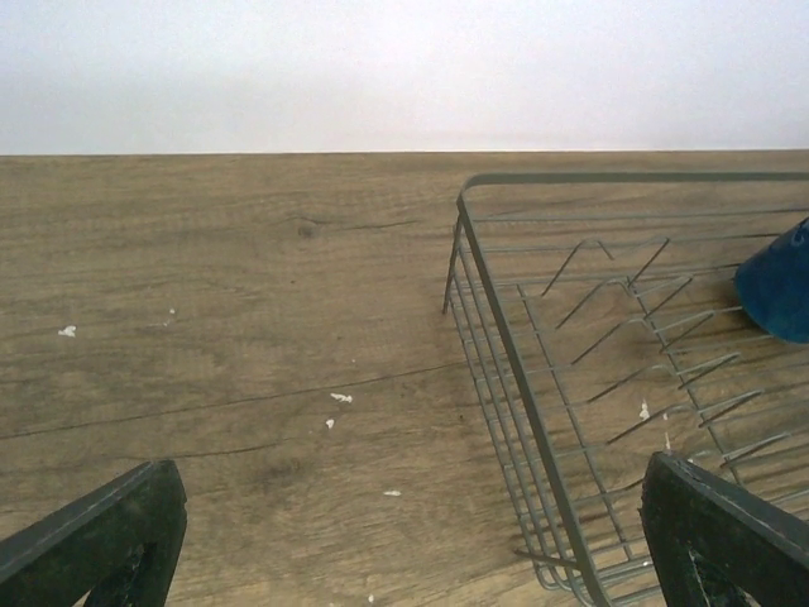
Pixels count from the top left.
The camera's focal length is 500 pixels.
Would the part of the dish rack at column 613, row 348 survive a crop that discards the left half of the image? Answer: Yes.
To set a sponge in the opposite half of the image from the part of the dish rack at column 613, row 348, should the robot put it in the right or left half? Answer: Left.
